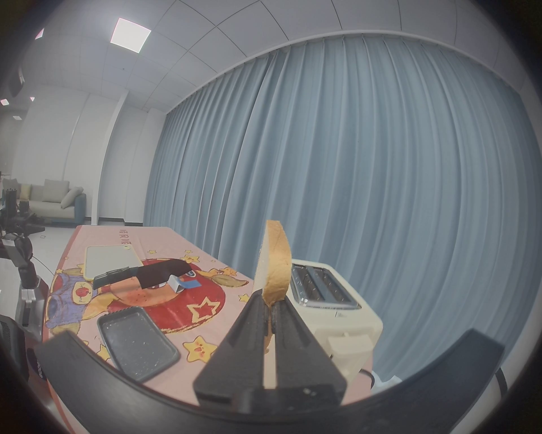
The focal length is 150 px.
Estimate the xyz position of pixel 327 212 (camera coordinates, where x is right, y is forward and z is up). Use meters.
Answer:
(0.304, 0.765, 0.021)

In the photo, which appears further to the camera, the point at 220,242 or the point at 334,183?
the point at 220,242

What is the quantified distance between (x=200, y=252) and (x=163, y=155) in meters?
2.770

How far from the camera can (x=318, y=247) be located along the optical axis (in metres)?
0.786

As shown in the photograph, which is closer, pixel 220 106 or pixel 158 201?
pixel 220 106

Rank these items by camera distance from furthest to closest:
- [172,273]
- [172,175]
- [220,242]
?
[172,175]
[220,242]
[172,273]

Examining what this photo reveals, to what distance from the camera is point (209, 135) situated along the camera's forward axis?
1430 mm

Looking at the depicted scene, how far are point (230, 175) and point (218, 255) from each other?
701 mm

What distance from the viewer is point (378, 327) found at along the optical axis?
117 mm

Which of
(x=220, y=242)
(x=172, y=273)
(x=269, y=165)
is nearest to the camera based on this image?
(x=172, y=273)

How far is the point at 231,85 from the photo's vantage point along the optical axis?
1340mm

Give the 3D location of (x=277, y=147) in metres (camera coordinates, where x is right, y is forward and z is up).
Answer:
(0.047, 1.003, 0.503)

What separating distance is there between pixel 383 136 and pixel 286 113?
693 millimetres

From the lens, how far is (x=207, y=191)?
4.491 feet

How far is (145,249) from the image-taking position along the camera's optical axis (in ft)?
1.553

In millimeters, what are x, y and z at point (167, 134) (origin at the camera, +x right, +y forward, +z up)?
(-2077, 2326, 1643)

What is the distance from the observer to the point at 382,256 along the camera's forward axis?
23.41 inches

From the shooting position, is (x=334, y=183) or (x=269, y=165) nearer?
(x=334, y=183)

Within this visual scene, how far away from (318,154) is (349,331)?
857 millimetres

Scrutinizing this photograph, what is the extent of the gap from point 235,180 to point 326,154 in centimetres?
70.6

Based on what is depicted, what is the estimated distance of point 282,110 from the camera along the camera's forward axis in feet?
3.179

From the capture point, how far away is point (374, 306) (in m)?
0.602

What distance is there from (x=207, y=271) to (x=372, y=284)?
76.9 centimetres
